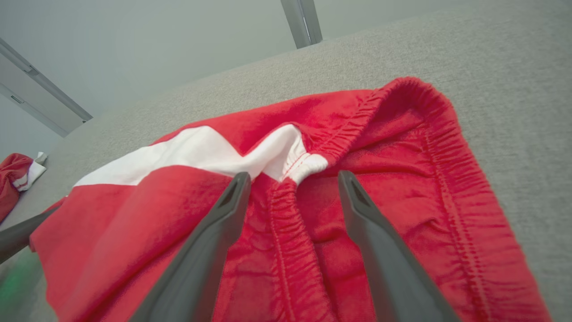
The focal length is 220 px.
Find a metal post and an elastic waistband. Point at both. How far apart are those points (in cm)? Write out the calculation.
Metal post: at (301, 22), depth: about 53.4 cm
Elastic waistband: at (286, 192), depth: about 10.7 cm
Offset in the image plane: about 35.4 cm
Depth offset = 53.4 - 10.7 = 42.7 cm
Total distance = sqrt(offset in the image plane^2 + depth offset^2) = sqrt(35.4^2 + 42.7^2) = 55.5 cm
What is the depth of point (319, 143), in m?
0.121
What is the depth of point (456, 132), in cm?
10.5
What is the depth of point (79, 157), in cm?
31.4
